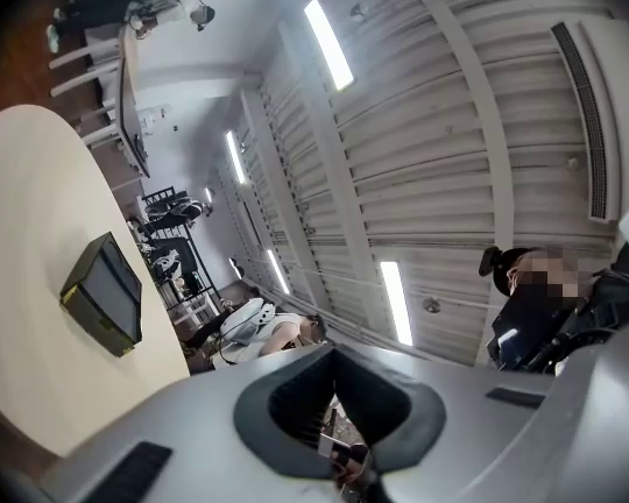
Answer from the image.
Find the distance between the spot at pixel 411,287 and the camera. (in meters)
The depth is 2.110 m.

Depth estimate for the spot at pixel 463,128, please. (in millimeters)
991 mm from the camera.

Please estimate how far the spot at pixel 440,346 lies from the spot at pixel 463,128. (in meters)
Around 2.758 m, point to point.

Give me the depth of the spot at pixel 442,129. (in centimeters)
It's roughly 113.1 cm from the lens.

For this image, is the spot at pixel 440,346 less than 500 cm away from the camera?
Yes.

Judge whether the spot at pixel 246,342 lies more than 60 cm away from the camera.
Yes.

